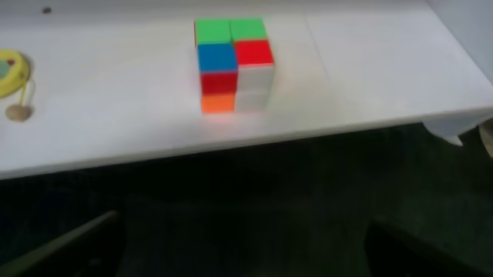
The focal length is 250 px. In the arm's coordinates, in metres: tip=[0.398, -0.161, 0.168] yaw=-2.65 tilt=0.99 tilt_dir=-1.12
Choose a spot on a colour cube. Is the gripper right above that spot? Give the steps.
Colour cube: pixel (233, 65)
Where the gripper would land: (232, 252)
Offset right in the image ≈ -0.009 m
Offset up in the image ≈ 0.107 m
Image right, in the arm's axes = (cos(yaw), sin(yaw)) = (cos(-2.65), sin(-2.65)) = (-0.882, -0.472)
Image up, in the arm's axes = (-sin(yaw), cos(yaw)) = (0.472, -0.882)
Move = offset right * image right + offset up * image up = -0.009 * (-0.882, -0.472) + 0.107 * (0.472, -0.882) = (0.058, -0.090) m
Goal = tip + move = (0.398, -0.161) + (0.058, -0.090) = (0.456, -0.251) m
Length of the move = sqrt(0.058^2 + (-0.090)^2) = 0.107 m
Lined up (within 0.02 m)? 0.107 >= 0.02, so no
